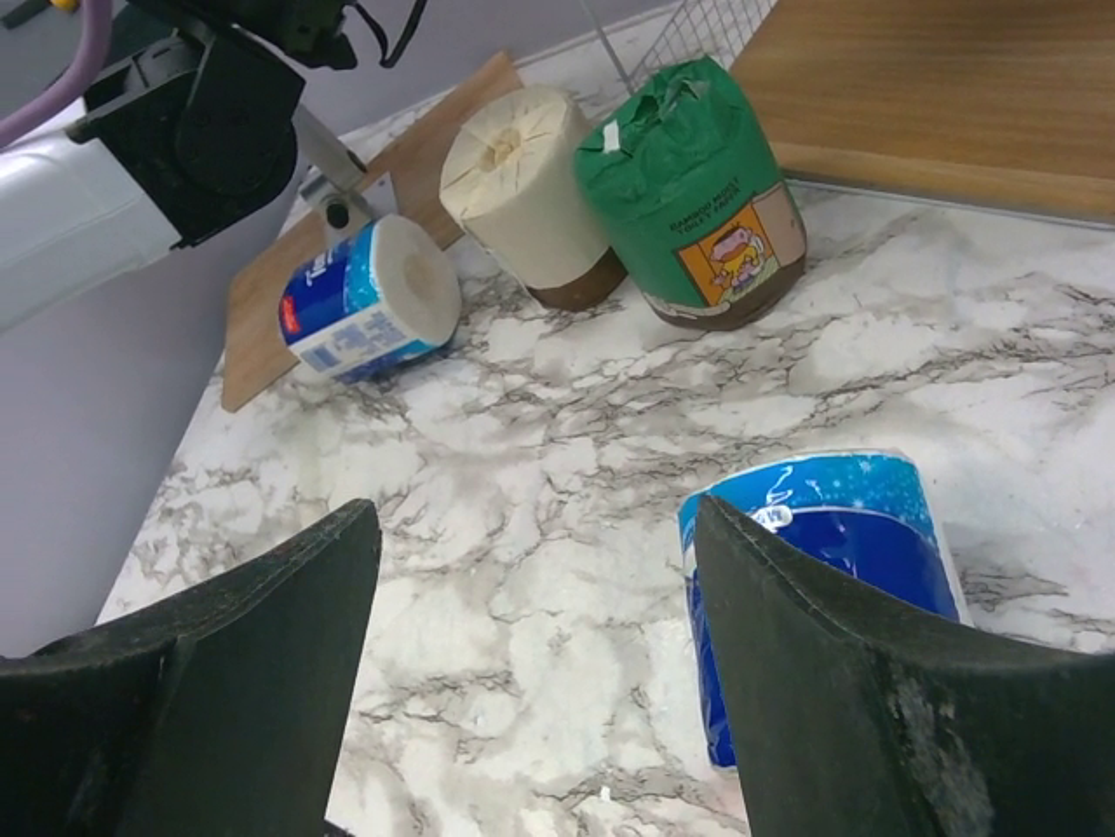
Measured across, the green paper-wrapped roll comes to 9.8 centimetres.
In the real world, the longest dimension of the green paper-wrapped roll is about 14.7 centimetres.
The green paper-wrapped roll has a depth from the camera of 34.4 centimetres.
